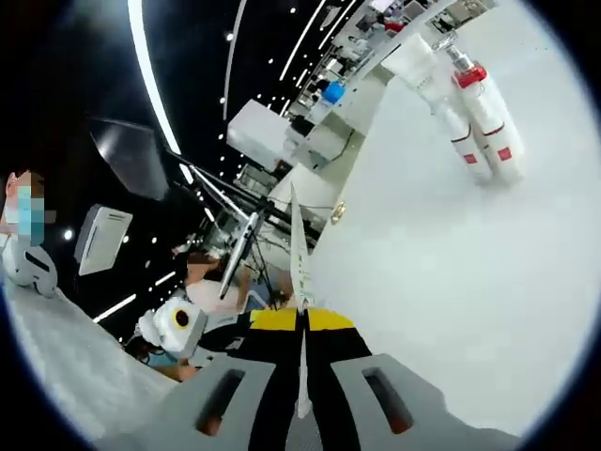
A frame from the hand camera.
Q: I'd like the distance from the camera to the spot at pixel (183, 348).
A: 0.180 meters
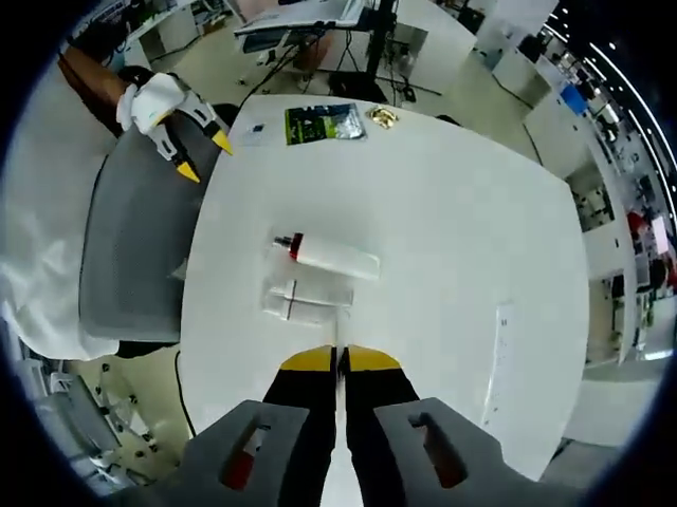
Q: I'd like the distance from the camera to the white table at (455, 232).
A: 0.375 meters
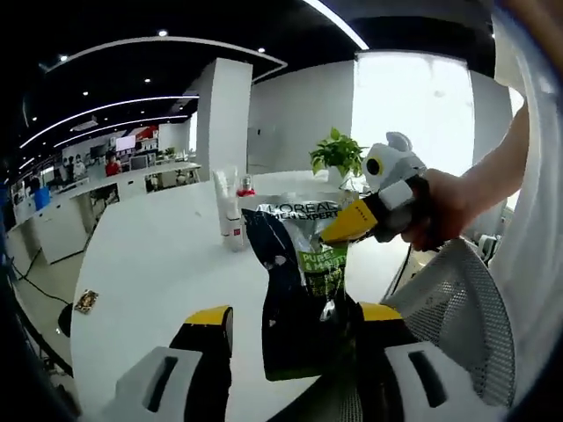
Q: I'd like the distance from the camera to the white table at (158, 264).
A: 0.323 meters
